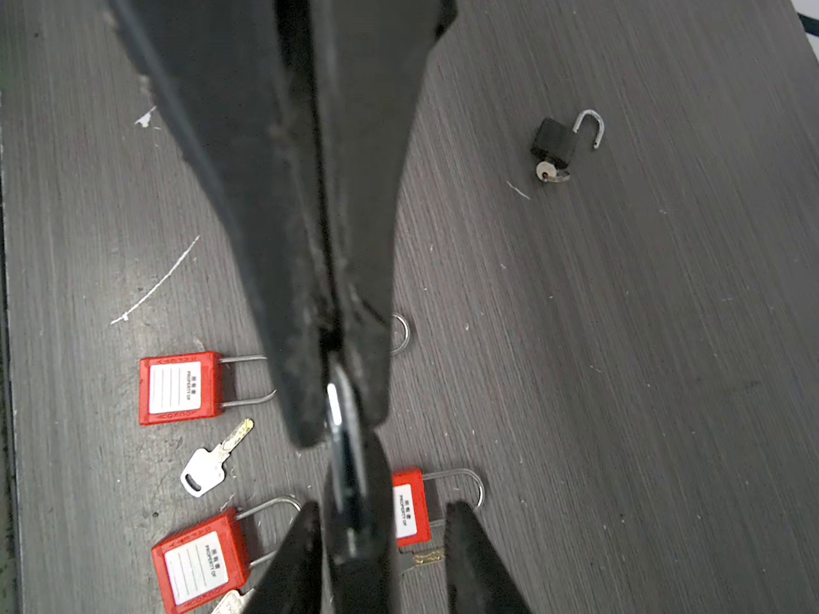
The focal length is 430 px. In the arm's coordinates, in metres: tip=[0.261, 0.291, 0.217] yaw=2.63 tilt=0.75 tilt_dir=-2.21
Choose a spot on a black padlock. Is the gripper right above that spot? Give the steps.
Black padlock: at (553, 140)
Where the gripper would land: (382, 521)
Offset right in the image ~ 0.161 m
Offset up in the image ~ 0.214 m
Image right, in the arm's axes = (cos(yaw), sin(yaw)) = (cos(2.63), sin(2.63)) = (-0.872, 0.490)
Image up, in the arm's axes = (-sin(yaw), cos(yaw)) = (-0.490, -0.872)
Move = offset right * image right + offset up * image up = 0.161 * (-0.872, 0.490) + 0.214 * (-0.490, -0.872) = (-0.245, -0.108) m
Goal = tip + move = (0.261, 0.291) + (-0.245, -0.108) = (0.016, 0.183) m
Length of the move = sqrt((-0.245)**2 + (-0.108)**2) = 0.268 m
Lined up (within 0.02 m)? 0.268 >= 0.02, so no
